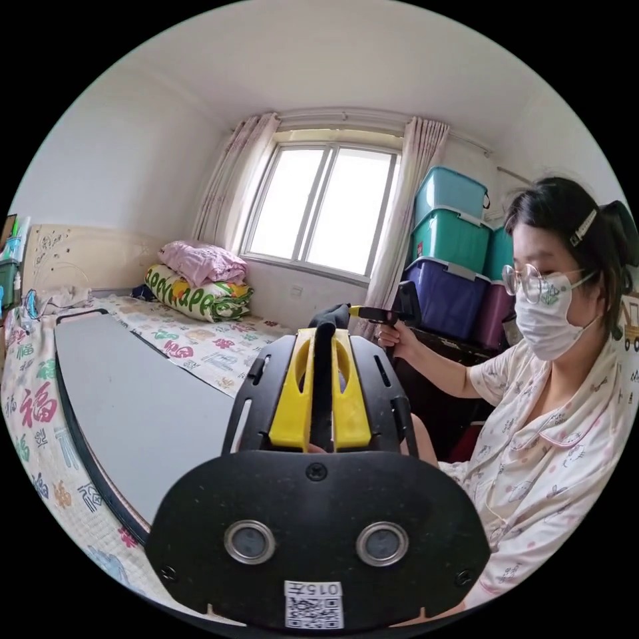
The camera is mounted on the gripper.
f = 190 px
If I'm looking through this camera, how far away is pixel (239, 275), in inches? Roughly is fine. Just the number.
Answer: 71
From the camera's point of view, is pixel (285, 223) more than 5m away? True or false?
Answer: false
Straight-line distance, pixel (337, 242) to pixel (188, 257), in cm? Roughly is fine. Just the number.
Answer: 159
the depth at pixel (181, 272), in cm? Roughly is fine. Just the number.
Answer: 146
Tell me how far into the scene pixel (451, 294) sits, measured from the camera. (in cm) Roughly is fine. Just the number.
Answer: 92
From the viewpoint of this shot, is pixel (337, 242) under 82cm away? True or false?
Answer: false
